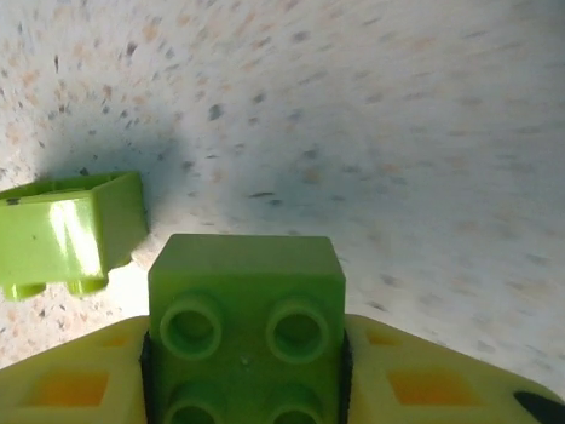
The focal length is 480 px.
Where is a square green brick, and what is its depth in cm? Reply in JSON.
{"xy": [247, 307], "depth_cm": 7.8}
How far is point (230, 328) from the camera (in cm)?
7.8
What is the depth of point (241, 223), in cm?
12.7
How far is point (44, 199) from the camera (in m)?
0.099
